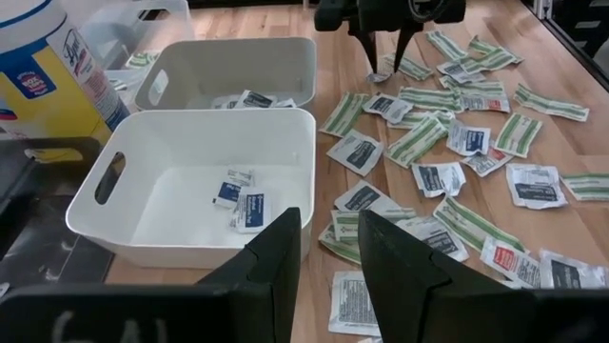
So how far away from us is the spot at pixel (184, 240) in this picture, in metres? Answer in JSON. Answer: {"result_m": 0.304}
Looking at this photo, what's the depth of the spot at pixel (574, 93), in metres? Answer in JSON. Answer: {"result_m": 0.413}
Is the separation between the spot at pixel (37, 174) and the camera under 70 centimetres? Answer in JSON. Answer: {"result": true}
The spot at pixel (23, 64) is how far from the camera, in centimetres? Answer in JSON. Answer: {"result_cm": 24.8}
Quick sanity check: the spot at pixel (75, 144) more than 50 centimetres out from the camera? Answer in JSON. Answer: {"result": false}
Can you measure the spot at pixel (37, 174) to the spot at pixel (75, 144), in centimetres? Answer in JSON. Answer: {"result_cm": 8.7}
